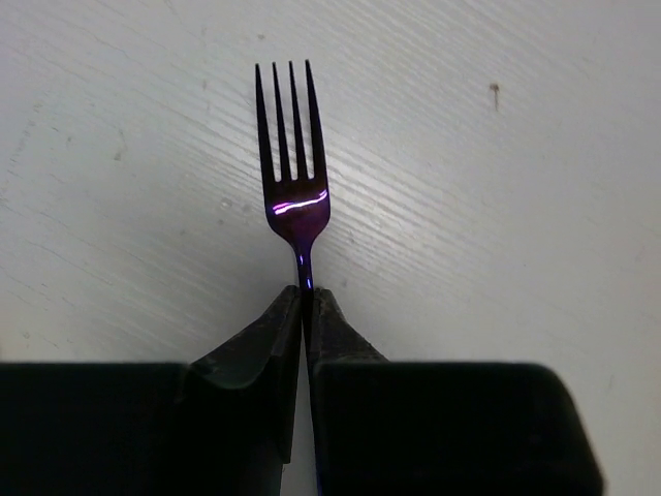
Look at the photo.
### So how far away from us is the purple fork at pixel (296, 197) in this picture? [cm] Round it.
14 centimeters, roughly.

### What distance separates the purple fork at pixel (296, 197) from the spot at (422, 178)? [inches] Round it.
roughly 2 inches

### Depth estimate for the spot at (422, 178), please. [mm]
That's 150 millimeters.

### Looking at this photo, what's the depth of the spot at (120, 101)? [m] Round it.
The depth is 0.14 meters.

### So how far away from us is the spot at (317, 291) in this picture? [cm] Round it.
Approximately 14 centimeters.

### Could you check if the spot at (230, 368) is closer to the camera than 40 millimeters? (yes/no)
No

